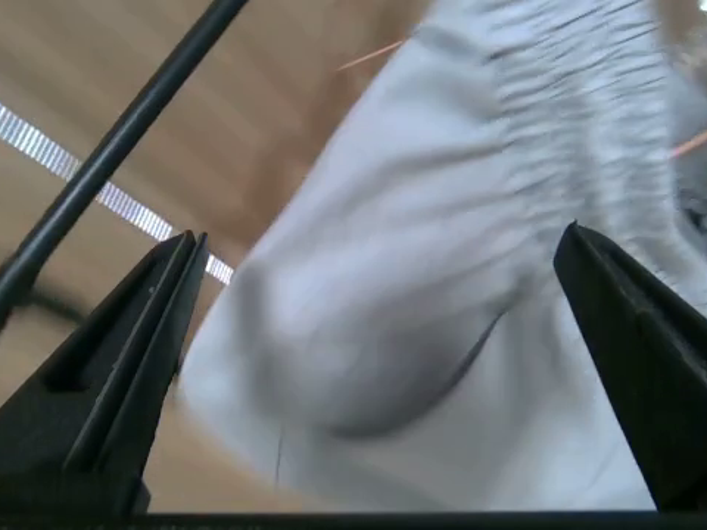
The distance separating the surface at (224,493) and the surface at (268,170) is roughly 507 millimetres.
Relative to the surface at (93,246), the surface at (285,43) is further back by 93 millimetres.
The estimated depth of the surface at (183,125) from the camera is 593 millimetres.
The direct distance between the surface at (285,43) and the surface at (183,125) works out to 185 millimetres.
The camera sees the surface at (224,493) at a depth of 743 millimetres.
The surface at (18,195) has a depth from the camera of 504 millimetres.
